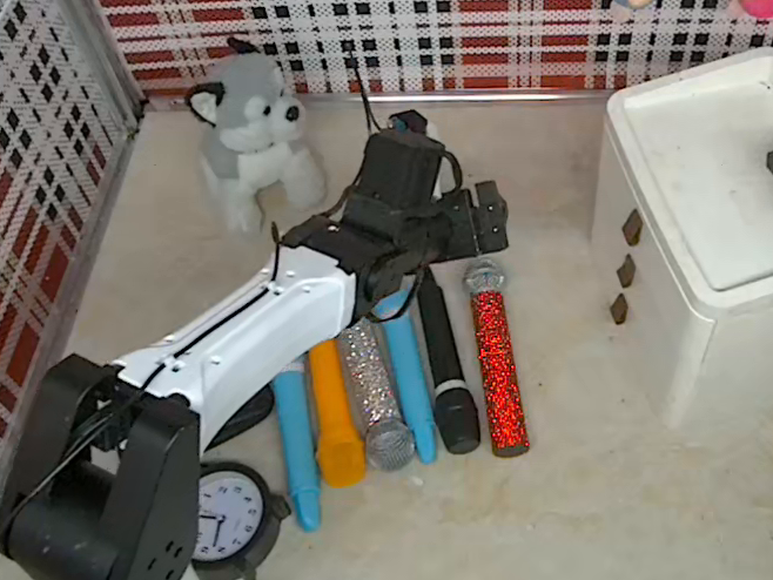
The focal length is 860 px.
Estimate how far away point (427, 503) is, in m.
0.872
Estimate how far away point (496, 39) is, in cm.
123.9
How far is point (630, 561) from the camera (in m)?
0.839
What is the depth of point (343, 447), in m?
0.877
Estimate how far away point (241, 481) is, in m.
0.859
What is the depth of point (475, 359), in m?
0.964
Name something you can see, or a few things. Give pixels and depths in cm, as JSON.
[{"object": "red rhinestone microphone", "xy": [501, 385], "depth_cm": 92.5}]
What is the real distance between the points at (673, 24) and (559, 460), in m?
0.628
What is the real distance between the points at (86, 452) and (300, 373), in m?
0.441
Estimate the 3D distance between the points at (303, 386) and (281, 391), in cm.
2.6
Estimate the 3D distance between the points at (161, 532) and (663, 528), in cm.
55.2
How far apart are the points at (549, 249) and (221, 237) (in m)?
0.414
